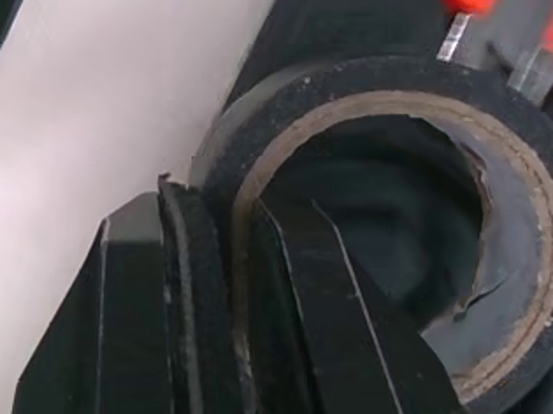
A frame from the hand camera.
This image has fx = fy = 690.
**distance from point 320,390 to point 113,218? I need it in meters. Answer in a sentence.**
Going straight from point 320,390 to point 113,218 covers 0.032 meters.

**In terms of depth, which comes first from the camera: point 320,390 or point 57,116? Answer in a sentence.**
Of point 57,116 and point 320,390, the one nearer the lens is point 320,390.

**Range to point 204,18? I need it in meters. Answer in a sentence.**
In camera coordinates, point 204,18 has a depth of 0.151 meters.

